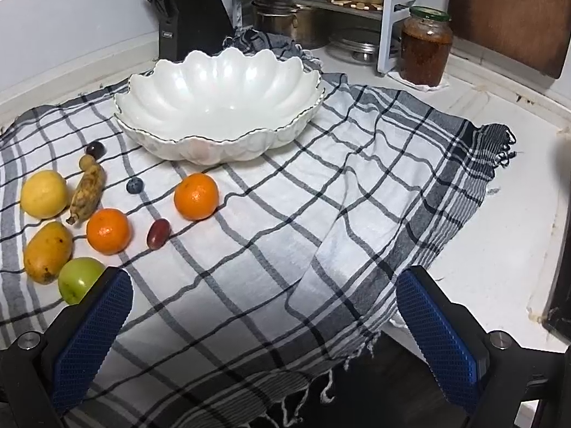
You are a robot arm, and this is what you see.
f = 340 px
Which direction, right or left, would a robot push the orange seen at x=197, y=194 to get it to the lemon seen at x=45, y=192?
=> Left
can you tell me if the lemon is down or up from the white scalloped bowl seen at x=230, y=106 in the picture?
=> Down
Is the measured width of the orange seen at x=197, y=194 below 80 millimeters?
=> Yes
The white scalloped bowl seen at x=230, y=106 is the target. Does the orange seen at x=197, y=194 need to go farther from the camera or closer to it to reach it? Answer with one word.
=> Farther
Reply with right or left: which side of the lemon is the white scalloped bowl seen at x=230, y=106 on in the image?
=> Right
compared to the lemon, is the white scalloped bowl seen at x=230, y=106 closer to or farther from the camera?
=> Farther
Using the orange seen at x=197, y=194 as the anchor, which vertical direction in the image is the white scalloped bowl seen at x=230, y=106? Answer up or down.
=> Up
